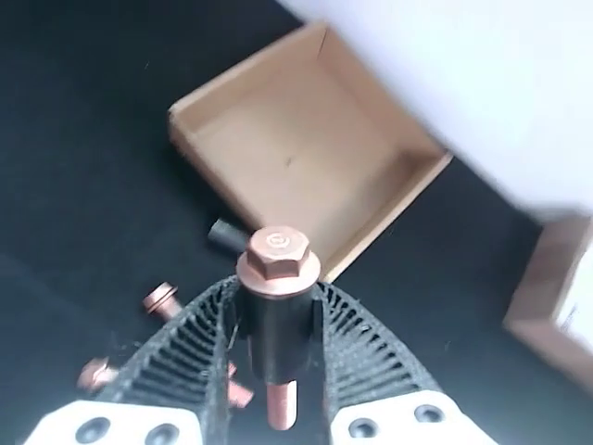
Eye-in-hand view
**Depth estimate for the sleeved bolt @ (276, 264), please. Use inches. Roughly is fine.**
Approx. 4 in.

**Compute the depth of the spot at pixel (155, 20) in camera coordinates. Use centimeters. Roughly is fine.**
Approx. 35 cm.

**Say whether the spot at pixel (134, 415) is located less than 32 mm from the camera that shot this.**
No.

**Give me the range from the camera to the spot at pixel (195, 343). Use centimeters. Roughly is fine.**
Approx. 10 cm.

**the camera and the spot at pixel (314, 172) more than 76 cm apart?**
No.

